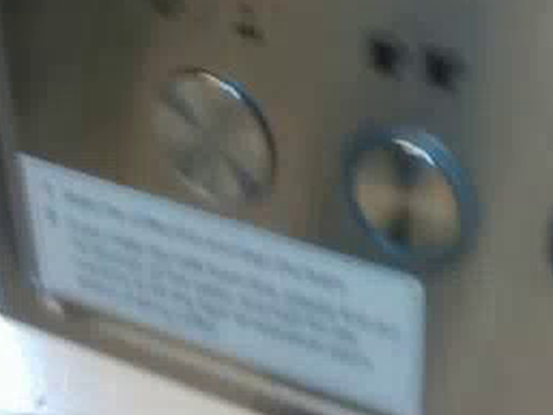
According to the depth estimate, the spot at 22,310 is 0.225 m from the camera.
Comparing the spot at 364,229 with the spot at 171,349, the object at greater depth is the spot at 171,349.
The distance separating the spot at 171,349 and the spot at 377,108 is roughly 0.062 m.
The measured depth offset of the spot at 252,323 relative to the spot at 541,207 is 0.035 m.
